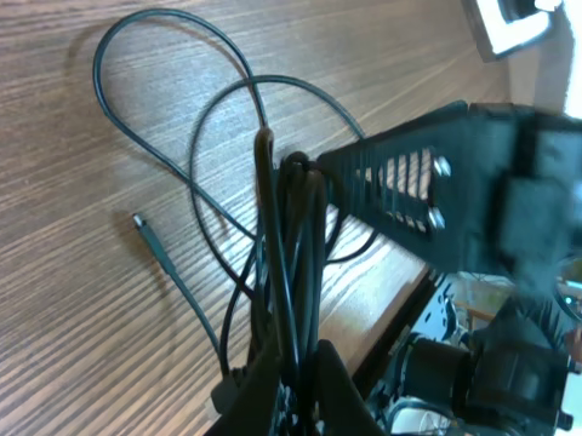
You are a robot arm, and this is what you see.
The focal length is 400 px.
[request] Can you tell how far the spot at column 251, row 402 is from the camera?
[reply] 63 mm
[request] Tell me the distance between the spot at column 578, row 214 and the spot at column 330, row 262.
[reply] 224 mm
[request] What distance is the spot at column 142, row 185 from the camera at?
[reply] 225 mm
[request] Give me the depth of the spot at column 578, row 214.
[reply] 145 mm
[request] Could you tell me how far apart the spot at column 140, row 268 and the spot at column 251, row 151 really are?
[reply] 109 mm
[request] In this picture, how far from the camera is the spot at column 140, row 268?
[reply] 227 mm
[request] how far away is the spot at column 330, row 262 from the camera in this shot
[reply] 353 mm
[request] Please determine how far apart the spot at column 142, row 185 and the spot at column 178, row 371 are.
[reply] 119 mm
